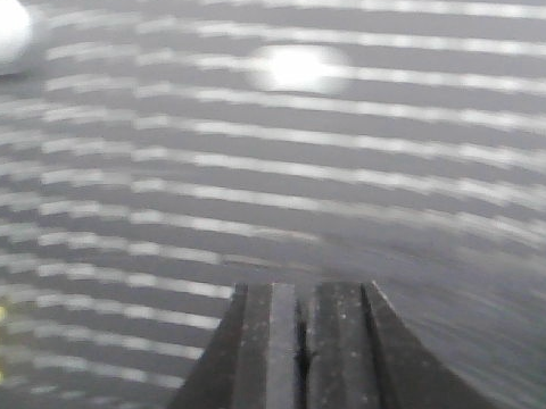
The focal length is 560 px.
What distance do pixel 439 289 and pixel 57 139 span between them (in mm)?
205

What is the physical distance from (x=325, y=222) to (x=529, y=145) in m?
0.098

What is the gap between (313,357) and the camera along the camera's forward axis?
9.2cm

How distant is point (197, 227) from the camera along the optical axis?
0.284m

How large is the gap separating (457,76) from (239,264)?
136mm

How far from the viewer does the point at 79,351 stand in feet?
0.995

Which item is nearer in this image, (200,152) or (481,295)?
(481,295)

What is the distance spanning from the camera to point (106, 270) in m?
0.297

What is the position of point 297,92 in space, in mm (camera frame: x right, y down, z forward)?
(11, -54, 268)

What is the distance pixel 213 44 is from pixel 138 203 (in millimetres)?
89

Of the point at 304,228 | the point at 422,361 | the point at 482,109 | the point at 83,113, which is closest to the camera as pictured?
the point at 422,361

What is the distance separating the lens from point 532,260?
248mm

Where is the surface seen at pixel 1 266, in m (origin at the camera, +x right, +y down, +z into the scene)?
(-0.143, 0.032, 0.311)

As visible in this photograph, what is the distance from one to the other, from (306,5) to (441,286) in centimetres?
14.6

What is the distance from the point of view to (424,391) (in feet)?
0.245

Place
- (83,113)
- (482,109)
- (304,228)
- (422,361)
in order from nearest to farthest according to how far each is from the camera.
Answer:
(422,361)
(482,109)
(304,228)
(83,113)

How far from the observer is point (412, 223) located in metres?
0.260

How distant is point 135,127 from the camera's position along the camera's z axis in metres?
0.289

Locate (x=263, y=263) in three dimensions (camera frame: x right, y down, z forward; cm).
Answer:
(-0.5, 2.9, 27.7)

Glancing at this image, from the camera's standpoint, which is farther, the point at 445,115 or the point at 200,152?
the point at 200,152

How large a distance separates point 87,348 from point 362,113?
0.605 feet

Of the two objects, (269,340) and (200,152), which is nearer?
(269,340)

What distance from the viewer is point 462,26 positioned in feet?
0.820
